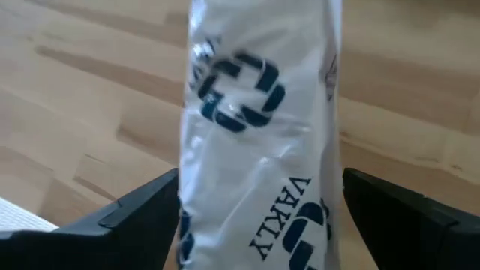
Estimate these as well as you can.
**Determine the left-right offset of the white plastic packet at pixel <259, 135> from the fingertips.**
left by 6 mm

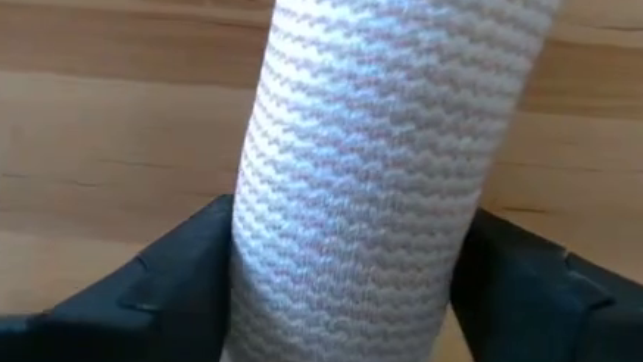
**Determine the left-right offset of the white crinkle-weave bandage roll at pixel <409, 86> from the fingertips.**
right by 6 mm

